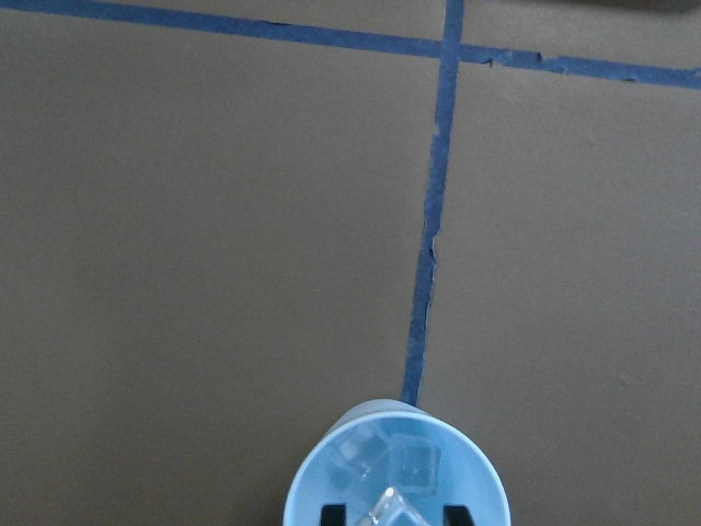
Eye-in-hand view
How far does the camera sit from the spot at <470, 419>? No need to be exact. The picture puts the spot at <470, 419> at a depth of 26 cm.
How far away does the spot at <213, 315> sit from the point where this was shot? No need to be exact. Relative to the camera, the spot at <213, 315> sits at a depth of 26 cm.
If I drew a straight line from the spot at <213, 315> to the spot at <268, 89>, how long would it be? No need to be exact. The Euclidean distance from the spot at <213, 315> to the spot at <268, 89> measures 12 cm.
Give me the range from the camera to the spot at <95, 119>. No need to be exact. From where the picture was taken, the spot at <95, 119> is about 27 cm away.
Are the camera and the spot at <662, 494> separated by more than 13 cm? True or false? true
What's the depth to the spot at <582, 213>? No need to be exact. Along the camera's viewing axis, the spot at <582, 213> is 27 cm out.
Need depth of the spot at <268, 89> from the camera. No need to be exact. From the lens, the spot at <268, 89> is about 27 cm away.
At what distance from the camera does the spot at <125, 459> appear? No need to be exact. The camera is separated from the spot at <125, 459> by 25 cm.
